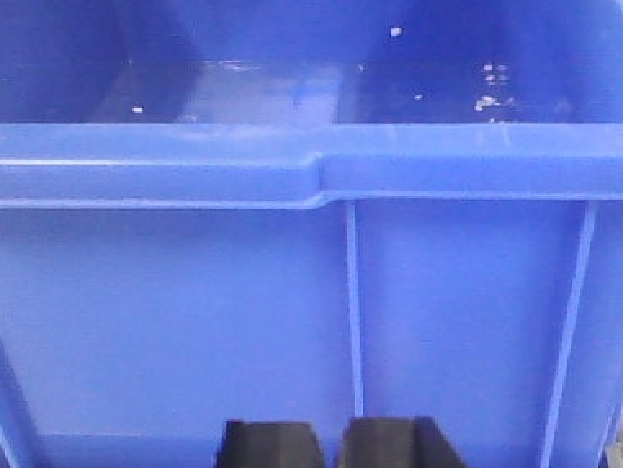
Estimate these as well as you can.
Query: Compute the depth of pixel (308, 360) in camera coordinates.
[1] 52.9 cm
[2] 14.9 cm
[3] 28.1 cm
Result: 3
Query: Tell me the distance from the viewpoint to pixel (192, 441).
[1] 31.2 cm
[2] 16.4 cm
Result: 1
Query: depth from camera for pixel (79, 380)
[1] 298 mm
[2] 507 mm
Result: 1
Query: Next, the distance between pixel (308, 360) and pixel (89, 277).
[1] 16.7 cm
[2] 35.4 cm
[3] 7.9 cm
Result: 3
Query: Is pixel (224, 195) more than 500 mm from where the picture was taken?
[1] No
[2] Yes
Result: 1
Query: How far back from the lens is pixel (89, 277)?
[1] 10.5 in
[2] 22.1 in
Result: 1
